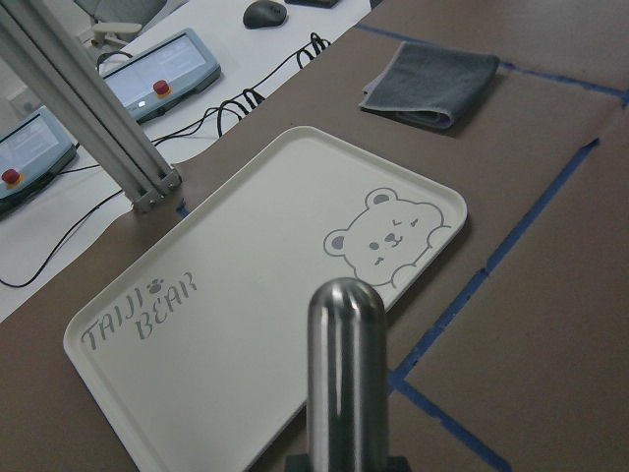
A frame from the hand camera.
The spot at pixel column 159, row 173 is it farther from camera than the spot at pixel column 576, row 353? -> yes
Based on this photo, what's the distance between the spot at pixel column 18, row 258 and the spot at pixel column 191, row 408? Give it in mm. Roughly is fine. Digits only. -> 563
What's the z-distance of the spot at pixel column 191, row 408 from the camera? Give it in mm. Roughly is fine. Digits only. -> 403
For the spot at pixel column 459, row 151 and the spot at pixel column 522, row 366, how much farther from the camera is the first? Give it in mm. Roughly is fine. Digits only. -> 145
Which of the spot at pixel column 18, row 258 and the spot at pixel column 13, row 25 is at the front, depth-wise? -> spot at pixel column 13, row 25
Length of the straight line joining the spot at pixel column 576, row 353 and the spot at pixel column 13, row 25? Give it in mm. Roughly is fine. Digits only. -> 542
